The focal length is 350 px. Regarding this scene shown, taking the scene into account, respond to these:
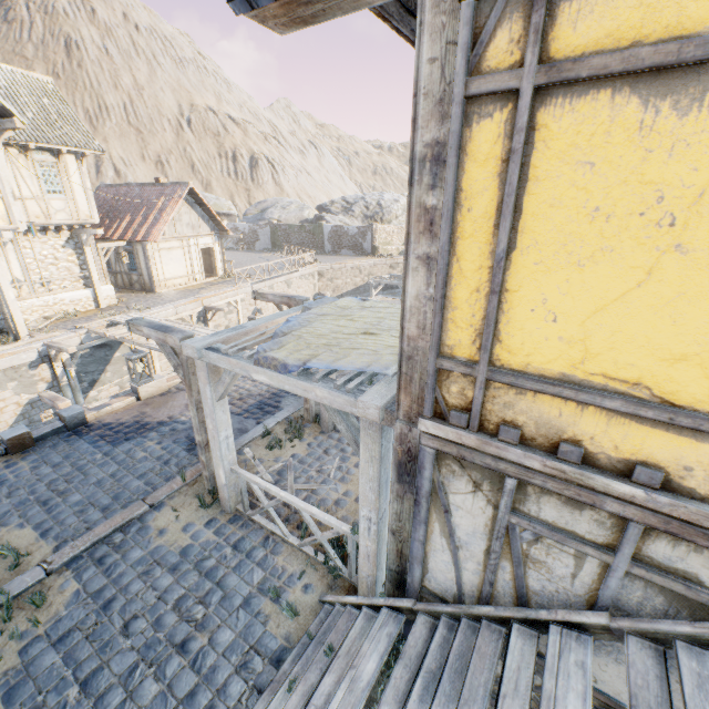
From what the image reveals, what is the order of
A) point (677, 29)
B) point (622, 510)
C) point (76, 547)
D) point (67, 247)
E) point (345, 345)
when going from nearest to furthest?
point (677, 29) < point (622, 510) < point (345, 345) < point (76, 547) < point (67, 247)

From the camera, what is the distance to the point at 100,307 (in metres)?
17.8

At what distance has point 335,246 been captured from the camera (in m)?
38.5

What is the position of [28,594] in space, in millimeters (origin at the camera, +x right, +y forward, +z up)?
(-4307, 4680, -3166)

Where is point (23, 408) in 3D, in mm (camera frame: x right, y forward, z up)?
(-11850, 12703, -1925)

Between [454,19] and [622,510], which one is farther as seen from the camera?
[622,510]

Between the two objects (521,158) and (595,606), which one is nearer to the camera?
(521,158)

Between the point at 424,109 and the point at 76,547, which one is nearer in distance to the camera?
the point at 424,109

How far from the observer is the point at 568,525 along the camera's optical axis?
2619mm

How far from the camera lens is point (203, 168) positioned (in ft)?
204

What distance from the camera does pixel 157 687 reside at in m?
3.78

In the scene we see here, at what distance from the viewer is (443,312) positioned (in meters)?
2.65

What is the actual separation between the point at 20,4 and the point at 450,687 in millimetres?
108118

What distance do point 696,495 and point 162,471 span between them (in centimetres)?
760

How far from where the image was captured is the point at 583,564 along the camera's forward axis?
104 inches

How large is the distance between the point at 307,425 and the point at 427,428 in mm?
5680

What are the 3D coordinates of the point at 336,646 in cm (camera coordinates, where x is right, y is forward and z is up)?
(-20, 383, -315)

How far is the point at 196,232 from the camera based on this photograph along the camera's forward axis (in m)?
22.7

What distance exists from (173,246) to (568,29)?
925 inches

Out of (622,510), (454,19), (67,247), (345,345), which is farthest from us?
(67,247)

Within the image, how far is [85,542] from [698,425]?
728cm

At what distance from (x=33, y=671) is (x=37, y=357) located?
40.4 ft

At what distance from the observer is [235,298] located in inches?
856
